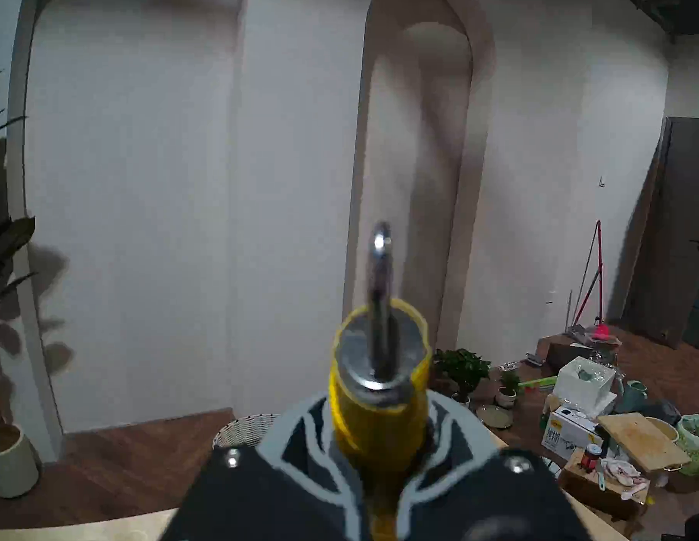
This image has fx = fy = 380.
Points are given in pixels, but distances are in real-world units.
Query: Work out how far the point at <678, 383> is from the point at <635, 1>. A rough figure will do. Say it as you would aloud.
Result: Three hundred twenty-eight centimetres
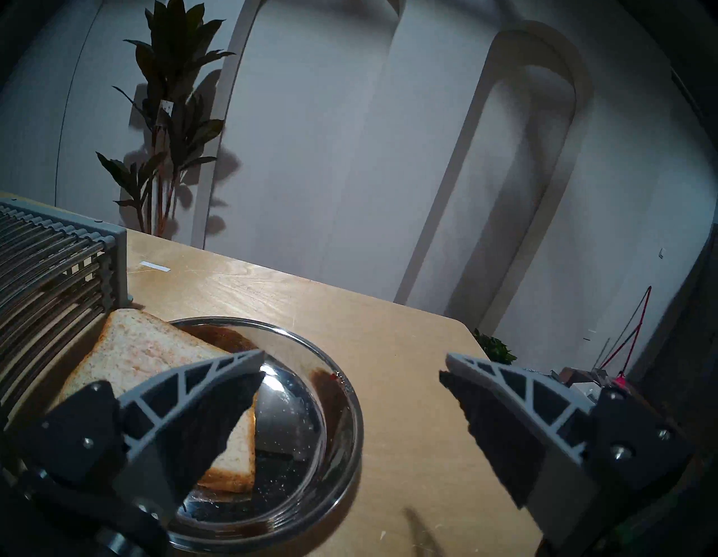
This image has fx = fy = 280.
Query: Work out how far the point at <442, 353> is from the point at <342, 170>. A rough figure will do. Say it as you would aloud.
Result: One hundred forty-six centimetres
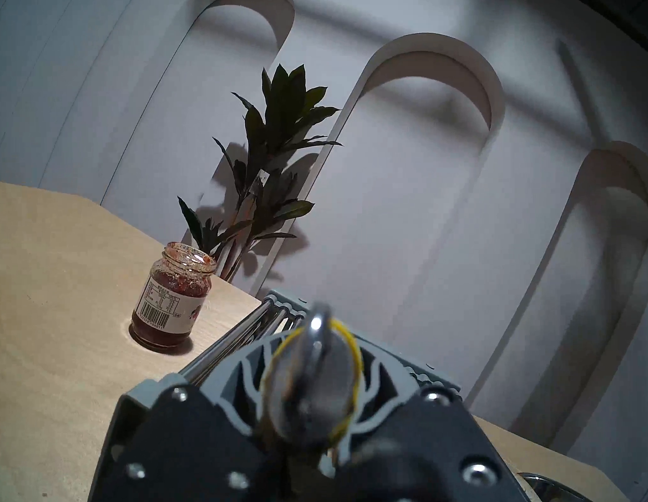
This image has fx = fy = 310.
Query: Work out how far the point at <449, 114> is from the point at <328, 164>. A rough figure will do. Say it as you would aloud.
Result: Seventy-seven centimetres
